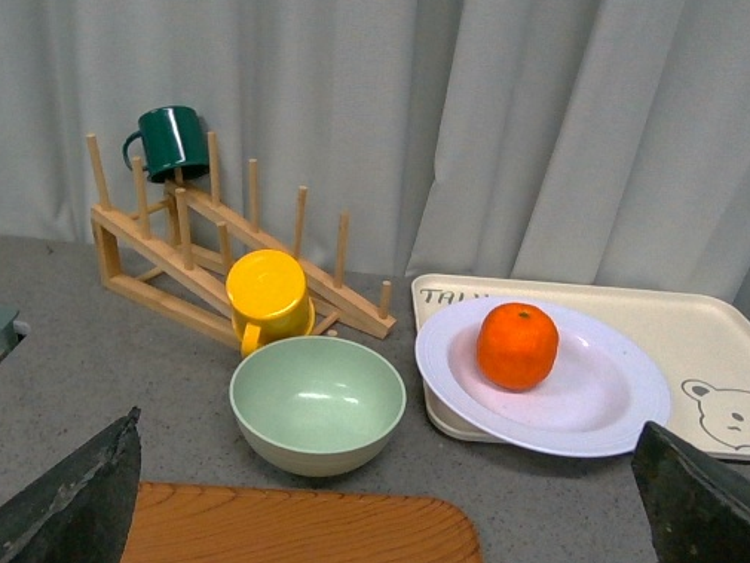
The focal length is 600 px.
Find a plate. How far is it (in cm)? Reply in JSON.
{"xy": [603, 388], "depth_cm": 57.5}
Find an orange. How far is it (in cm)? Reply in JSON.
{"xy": [517, 340], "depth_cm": 52.5}
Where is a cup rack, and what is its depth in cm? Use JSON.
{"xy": [165, 256], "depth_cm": 59.9}
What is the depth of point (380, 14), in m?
0.58
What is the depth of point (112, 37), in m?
0.64
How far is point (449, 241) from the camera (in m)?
0.71
